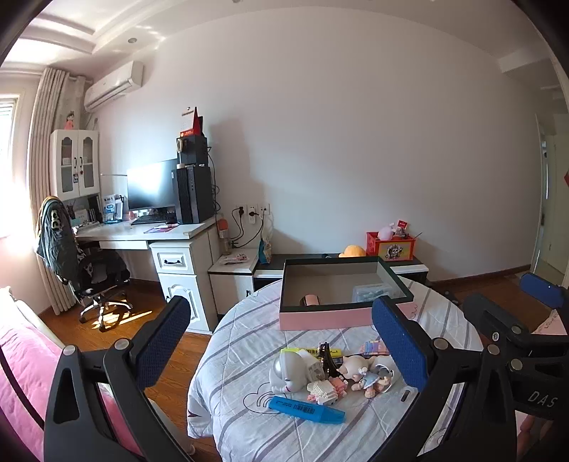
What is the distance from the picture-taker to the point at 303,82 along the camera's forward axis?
136.1 cm

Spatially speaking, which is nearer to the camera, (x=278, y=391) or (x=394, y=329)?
(x=394, y=329)

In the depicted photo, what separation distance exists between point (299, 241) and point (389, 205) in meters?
0.757

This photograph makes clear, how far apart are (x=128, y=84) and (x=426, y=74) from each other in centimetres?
271.5

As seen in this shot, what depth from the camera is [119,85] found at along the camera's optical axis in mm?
1300

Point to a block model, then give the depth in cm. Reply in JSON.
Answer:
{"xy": [327, 389], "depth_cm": 23.9}

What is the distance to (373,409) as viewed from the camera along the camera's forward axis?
0.208 meters

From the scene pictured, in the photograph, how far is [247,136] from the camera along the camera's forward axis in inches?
59.21

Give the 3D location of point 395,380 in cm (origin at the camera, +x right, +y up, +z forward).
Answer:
(17.4, -22.0, 24.0)

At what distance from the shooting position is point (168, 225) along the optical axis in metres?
1.350

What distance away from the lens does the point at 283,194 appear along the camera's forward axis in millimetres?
1586

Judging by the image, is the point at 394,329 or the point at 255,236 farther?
the point at 255,236

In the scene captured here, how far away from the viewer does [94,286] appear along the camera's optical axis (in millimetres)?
1197

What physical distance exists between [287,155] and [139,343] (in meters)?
1.576

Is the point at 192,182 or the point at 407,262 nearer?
the point at 192,182

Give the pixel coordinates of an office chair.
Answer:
(88,273)

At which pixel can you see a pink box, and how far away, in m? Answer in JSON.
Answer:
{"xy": [320, 319], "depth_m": 0.400}

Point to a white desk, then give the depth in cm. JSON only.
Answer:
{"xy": [142, 231], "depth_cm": 128.9}

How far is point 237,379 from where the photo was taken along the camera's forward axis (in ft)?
0.943

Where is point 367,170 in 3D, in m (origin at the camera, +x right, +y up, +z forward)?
(0.652, 0.471, 1.481)

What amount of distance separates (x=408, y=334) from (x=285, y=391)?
0.873ft

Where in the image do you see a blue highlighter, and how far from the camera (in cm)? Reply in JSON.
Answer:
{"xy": [306, 409], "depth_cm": 21.8}
